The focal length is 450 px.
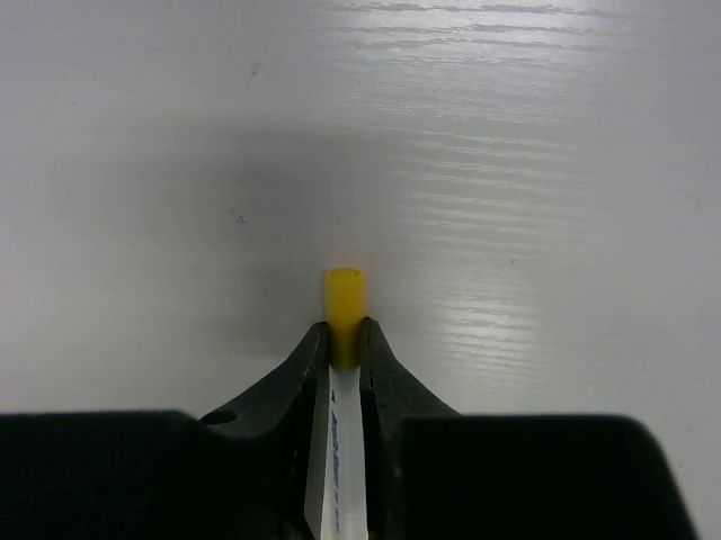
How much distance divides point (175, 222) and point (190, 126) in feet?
0.098

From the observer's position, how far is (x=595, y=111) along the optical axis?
0.127 metres

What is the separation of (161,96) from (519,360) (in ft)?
0.465

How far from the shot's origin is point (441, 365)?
15.6 centimetres

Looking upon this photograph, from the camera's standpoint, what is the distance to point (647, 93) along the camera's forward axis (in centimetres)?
12.6

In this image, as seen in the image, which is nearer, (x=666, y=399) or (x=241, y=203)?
(x=241, y=203)

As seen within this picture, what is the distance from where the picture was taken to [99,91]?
0.126 m

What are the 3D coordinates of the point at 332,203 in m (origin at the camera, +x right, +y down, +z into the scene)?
(-0.009, -0.021, 0.137)

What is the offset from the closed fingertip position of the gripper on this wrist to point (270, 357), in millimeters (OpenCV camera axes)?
(-27, 10, 6)

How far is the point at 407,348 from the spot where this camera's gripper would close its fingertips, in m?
0.022

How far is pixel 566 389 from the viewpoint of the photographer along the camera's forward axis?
0.159 m

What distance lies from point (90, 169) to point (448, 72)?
0.359ft

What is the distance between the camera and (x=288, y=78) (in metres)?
0.124

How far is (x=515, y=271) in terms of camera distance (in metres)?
0.144

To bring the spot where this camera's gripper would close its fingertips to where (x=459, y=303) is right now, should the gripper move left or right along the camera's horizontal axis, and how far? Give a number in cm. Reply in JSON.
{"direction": "right", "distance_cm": 3.7}

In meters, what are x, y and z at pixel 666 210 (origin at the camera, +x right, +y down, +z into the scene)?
(0.094, -0.019, 0.137)

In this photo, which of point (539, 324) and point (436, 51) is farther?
point (539, 324)

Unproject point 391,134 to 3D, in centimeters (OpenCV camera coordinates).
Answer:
(0.8, -4.0, 13.0)

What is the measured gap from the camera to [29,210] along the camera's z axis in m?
0.138

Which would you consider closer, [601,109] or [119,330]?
[601,109]

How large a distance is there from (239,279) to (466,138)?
83mm

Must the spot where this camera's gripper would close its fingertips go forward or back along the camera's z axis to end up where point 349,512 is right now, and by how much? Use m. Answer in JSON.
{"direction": "forward", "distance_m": 0.024}

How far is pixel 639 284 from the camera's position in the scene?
145 mm
